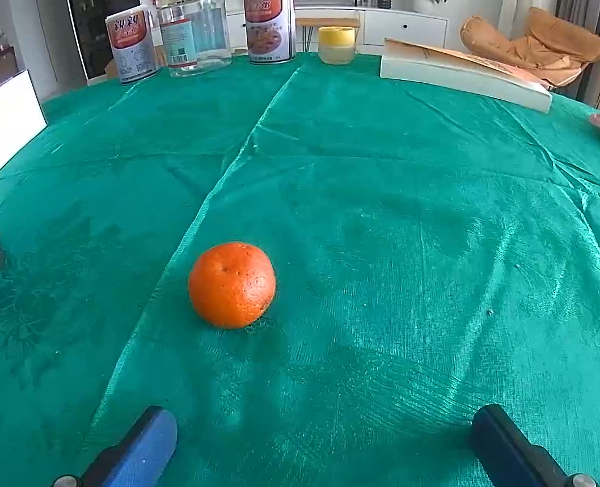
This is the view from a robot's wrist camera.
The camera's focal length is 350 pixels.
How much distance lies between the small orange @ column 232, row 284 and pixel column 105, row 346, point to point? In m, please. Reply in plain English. Straight line: 0.067 m.
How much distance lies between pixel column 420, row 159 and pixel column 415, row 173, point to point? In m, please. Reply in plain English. Straight line: 0.020 m.
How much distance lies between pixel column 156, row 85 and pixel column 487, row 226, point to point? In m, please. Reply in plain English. Straight line: 0.431 m.
